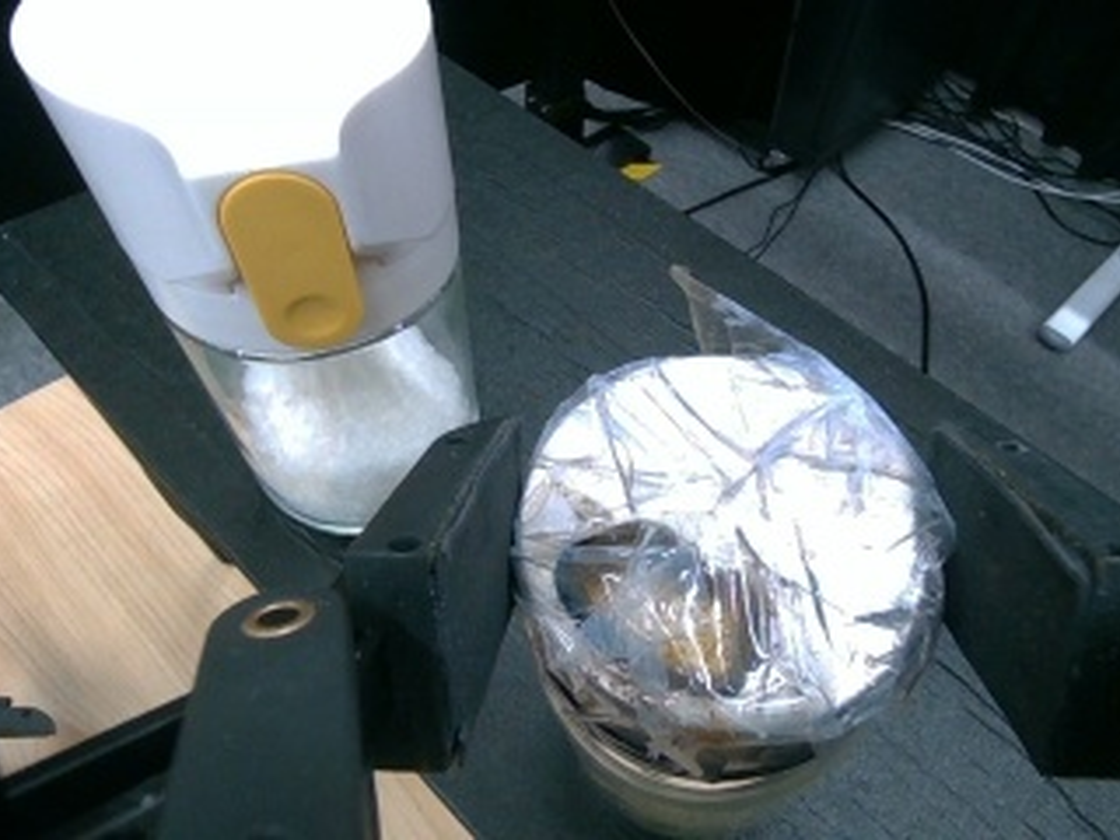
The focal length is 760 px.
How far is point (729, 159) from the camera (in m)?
1.698
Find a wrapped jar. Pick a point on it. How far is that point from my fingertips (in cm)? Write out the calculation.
Where the fingertips would meet: at (716, 478), depth ≈ 11.2 cm
Wrapped jar: at (722, 561), depth ≈ 7.9 cm
Forward = object depth - fingertip depth = 7.9 - 11.2 = -3.3 cm
Right of the fingertips ≈ -0.2 cm
Down from the fingertips ≈ 0.6 cm
Total distance = √(forward² + right² + down²) = √((-3.3)² + (-0.2)² + 0.6²) = 3.4 cm
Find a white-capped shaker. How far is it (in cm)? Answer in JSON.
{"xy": [274, 246], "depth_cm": 10.7}
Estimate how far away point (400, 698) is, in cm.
7.2
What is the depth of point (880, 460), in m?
0.087
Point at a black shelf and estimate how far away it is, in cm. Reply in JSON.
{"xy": [617, 264], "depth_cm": 28.0}
